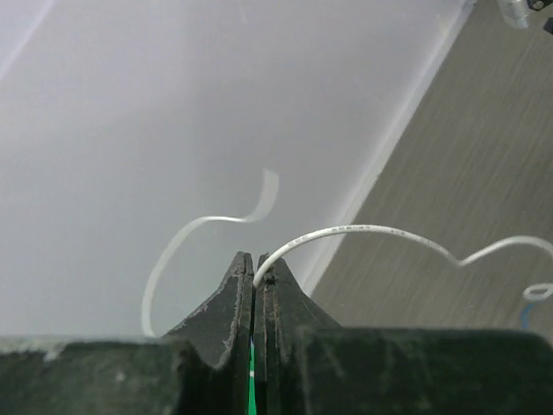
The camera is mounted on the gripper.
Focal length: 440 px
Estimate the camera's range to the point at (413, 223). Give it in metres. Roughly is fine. 0.74
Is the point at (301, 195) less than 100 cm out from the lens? yes
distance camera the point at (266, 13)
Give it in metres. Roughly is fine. 0.64
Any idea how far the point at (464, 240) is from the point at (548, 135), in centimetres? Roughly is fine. 20
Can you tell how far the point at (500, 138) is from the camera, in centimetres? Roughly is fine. 71
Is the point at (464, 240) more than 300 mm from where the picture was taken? yes
